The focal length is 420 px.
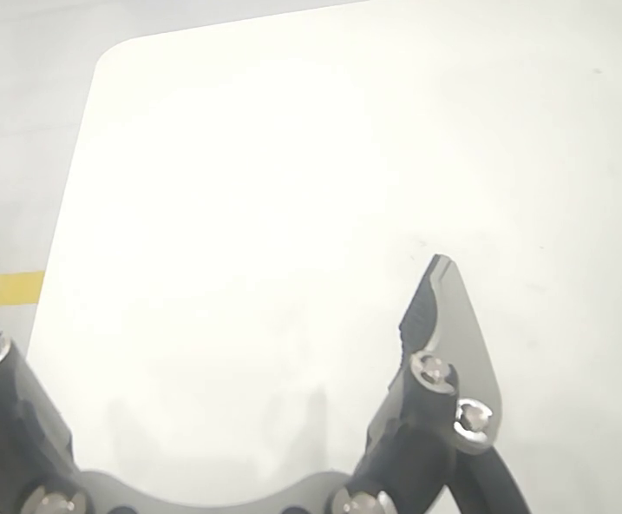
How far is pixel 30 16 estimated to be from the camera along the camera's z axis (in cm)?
185.3

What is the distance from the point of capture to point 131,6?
184.2cm

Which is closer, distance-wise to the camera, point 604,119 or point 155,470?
point 155,470

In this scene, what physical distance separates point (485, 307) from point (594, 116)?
0.23 m

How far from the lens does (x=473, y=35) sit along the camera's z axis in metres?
0.48

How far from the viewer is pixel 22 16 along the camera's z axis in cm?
185.7

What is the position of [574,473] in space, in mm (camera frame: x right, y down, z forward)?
(143, 118, 256)

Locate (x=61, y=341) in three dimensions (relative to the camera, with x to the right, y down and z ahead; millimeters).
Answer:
(-184, 65, 281)

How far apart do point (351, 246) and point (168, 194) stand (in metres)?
0.17

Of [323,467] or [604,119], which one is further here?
[604,119]

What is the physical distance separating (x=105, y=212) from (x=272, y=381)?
212 millimetres

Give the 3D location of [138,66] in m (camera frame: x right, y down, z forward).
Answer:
(-0.203, -0.230, 0.459)

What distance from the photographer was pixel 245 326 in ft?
0.96

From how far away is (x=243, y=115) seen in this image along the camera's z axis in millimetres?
412

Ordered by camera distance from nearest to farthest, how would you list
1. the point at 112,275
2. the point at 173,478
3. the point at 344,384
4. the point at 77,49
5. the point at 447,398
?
1. the point at 447,398
2. the point at 173,478
3. the point at 344,384
4. the point at 112,275
5. the point at 77,49

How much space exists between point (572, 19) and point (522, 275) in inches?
13.86

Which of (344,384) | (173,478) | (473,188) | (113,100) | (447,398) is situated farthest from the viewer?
(113,100)

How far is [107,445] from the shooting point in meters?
0.25

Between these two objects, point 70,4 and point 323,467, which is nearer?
point 323,467

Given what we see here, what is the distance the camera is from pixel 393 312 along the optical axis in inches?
11.97

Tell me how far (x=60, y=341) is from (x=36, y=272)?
1086mm

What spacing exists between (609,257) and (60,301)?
0.41 m

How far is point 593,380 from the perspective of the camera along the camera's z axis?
28.4 cm
